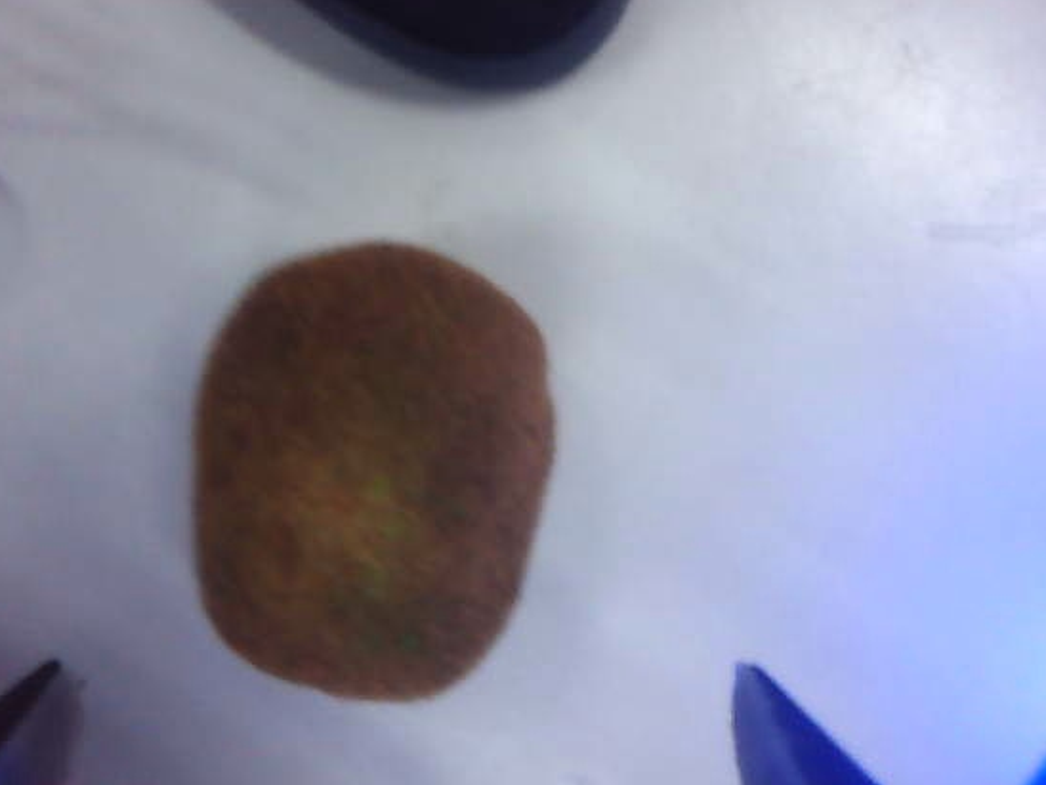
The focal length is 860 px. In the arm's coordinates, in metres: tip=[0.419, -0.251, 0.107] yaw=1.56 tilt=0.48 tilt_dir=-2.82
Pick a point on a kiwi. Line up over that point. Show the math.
Kiwi: at (373, 468)
Going straight down, the gripper lands at: (445, 596)
Offset right in the picture ≈ -0.009 m
Offset up in the picture ≈ 0.018 m
Picture right, in the arm's axes = (cos(yaw), sin(yaw)) = (cos(1.56), sin(1.56)) = (0.011, 1.000)
Picture up, in the arm's axes = (-sin(yaw), cos(yaw)) = (-1.000, 0.011)
Move = offset right * picture right + offset up * picture up = -0.009 * (0.011, 1.000) + 0.018 * (-1.000, 0.011) = (-0.018, -0.009) m
New position = tip + move = (0.419, -0.251) + (-0.018, -0.009) = (0.401, -0.260) m
Length of the move = sqrt((-0.018)^2 + (-0.009)^2) = 0.02012 m
Already lined up (within 0.02 m)? 0.02012 >= 0.02, so no
